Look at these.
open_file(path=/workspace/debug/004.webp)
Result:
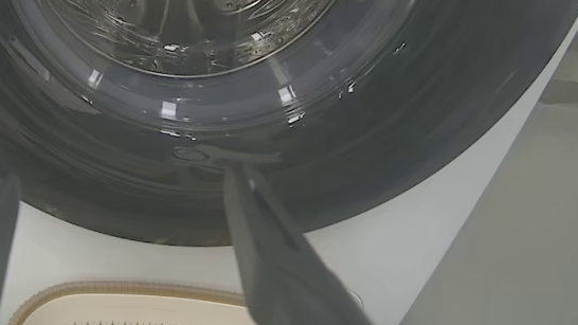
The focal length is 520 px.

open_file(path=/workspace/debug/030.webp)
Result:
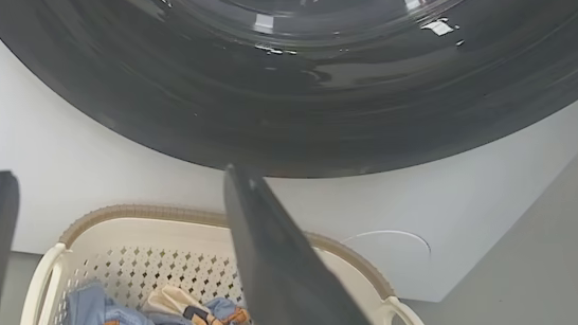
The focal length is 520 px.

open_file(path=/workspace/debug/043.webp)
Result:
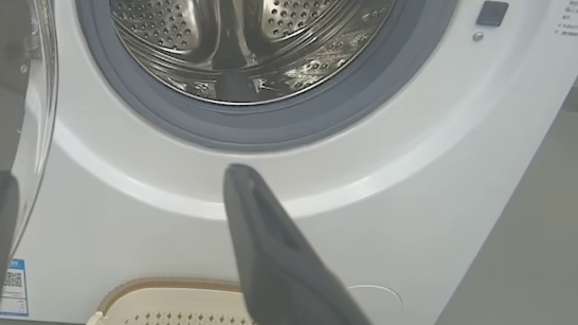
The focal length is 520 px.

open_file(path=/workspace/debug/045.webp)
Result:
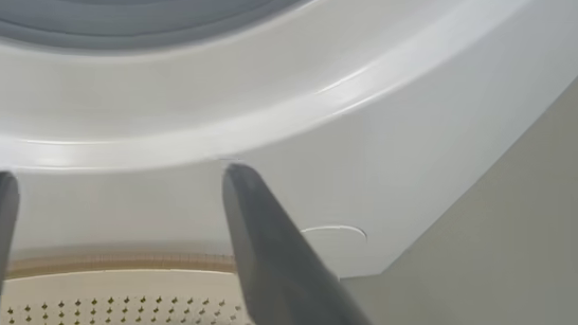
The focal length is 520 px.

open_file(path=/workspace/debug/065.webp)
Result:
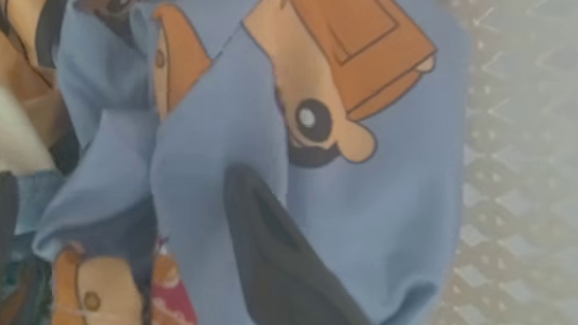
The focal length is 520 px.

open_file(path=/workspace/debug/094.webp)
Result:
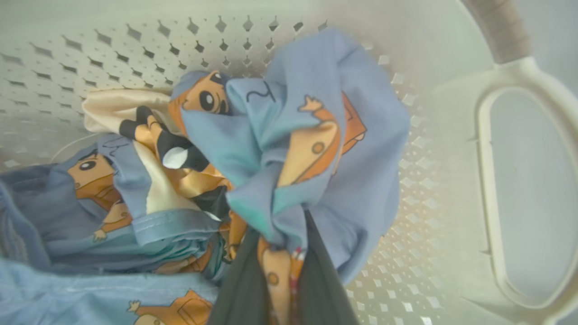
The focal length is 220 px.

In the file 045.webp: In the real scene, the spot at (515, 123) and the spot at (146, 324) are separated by 0.291m, point to point.
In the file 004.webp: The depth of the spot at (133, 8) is 0.383m.
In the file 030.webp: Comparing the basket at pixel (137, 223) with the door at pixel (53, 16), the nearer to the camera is the door.
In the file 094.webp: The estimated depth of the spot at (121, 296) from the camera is 0.116m.
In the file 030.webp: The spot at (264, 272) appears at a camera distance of 0.088m.
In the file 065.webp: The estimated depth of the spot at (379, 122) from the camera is 0.112m.
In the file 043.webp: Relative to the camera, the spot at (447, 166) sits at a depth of 0.575m.
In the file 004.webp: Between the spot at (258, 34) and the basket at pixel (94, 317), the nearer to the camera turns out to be the spot at (258, 34).
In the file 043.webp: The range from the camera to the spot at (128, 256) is 0.574m.
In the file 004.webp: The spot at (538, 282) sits 0.890m from the camera.
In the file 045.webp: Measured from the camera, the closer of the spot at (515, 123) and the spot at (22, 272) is the spot at (22, 272).
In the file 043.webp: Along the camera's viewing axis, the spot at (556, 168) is 1.223m out.
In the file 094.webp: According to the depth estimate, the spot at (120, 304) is 0.117m from the camera.
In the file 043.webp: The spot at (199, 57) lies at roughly 0.490m from the camera.
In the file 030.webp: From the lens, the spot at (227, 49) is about 0.368m away.
